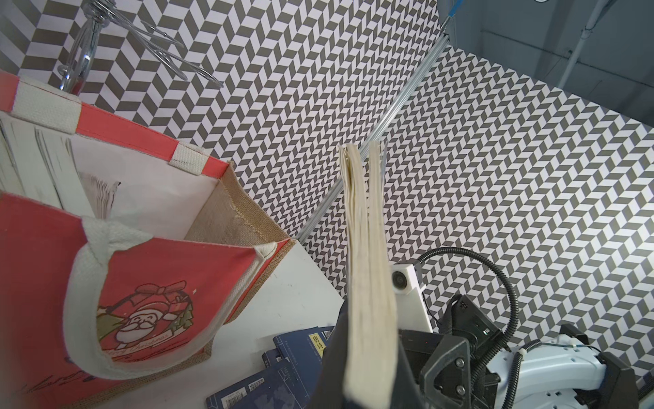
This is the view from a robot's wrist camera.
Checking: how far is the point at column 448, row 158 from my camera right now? approximately 804 mm
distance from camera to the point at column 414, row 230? approximately 814 mm
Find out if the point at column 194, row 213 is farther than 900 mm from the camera no
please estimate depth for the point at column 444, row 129 approximately 826 mm
